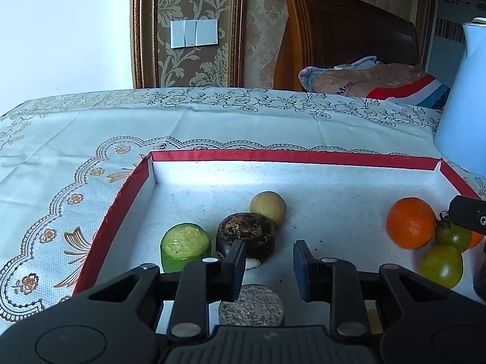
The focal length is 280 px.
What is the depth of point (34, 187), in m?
0.233
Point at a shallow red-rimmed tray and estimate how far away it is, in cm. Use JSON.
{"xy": [280, 154], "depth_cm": 26.3}
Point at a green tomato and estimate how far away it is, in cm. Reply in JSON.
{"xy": [453, 236], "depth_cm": 17.7}
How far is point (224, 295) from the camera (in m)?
0.097
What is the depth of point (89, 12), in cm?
56.5
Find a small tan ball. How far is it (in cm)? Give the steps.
Position in the image: (268, 207)
Edges: (254, 196), (285, 215)
Size in the image = sqrt((285 - 254)^2 + (215 - 196)^2) = 36 px
Actual size: about 2.8 cm
Distance = focal length * actual size / size in the image = 280 * 2.8 / 36 = 21.8 cm
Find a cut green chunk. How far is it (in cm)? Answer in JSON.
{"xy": [185, 245], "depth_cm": 16.3}
